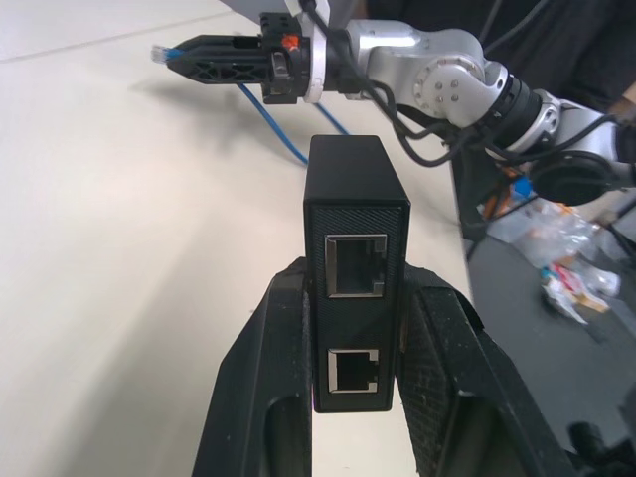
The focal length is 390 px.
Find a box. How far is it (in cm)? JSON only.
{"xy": [355, 262], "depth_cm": 7.7}
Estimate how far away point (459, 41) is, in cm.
29.6
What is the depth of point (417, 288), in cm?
7.7
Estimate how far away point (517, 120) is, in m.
0.308
